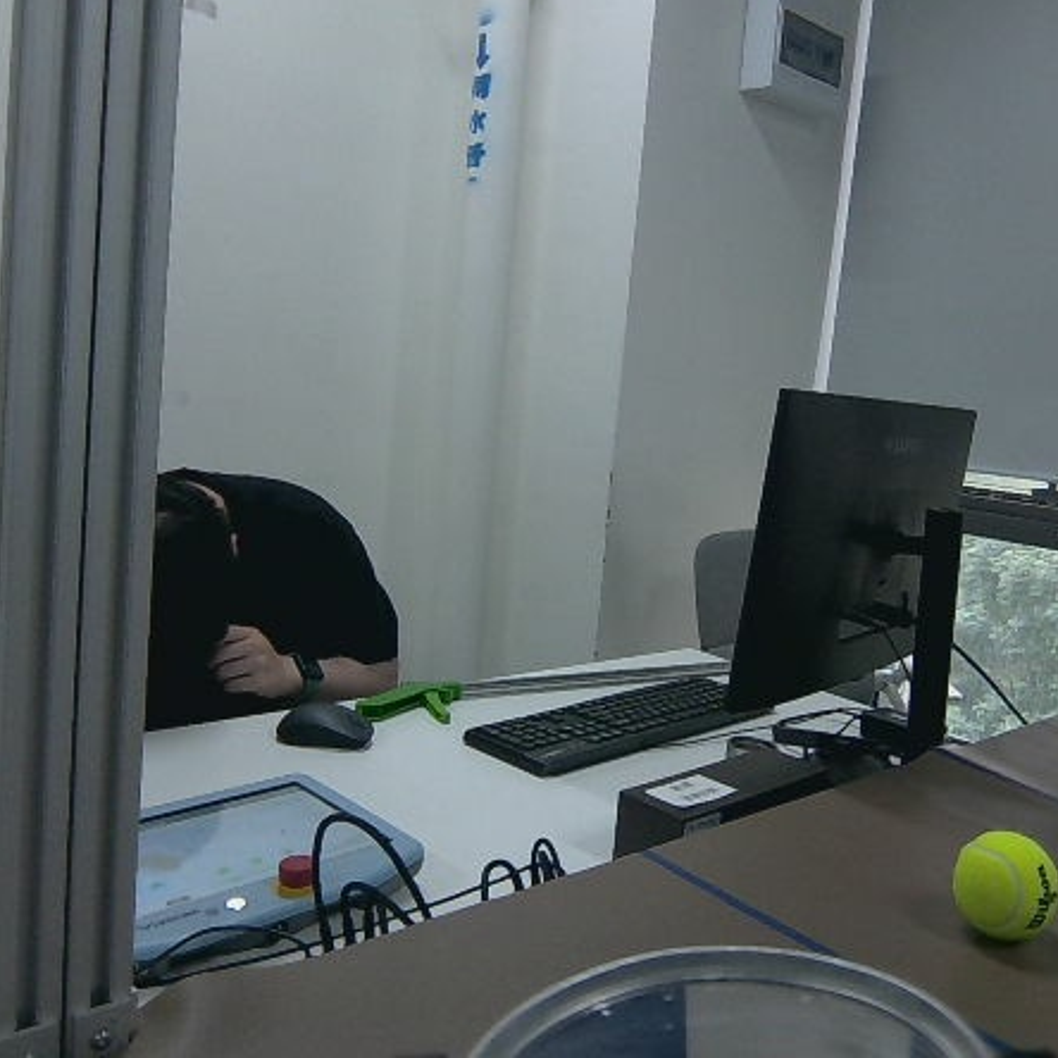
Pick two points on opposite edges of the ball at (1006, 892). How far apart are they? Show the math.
Physical size ≈ 6.6 cm
Opposite edges: (1006, 832), (1006, 940)
Size in pixels = 940 - 832 = 108 px
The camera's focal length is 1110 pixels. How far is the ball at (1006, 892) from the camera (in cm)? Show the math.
Distance = focal length × physical size / size in pixels = 1110 × 6.6 / 108 = 67.8 cm
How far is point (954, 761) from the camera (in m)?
1.073
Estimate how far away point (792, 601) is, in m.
1.095
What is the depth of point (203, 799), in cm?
99.6
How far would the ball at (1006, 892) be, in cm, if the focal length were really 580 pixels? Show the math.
Distance = focal length × physical size / size in pixels = 580 × 6.6 / 108 = 35.4 cm
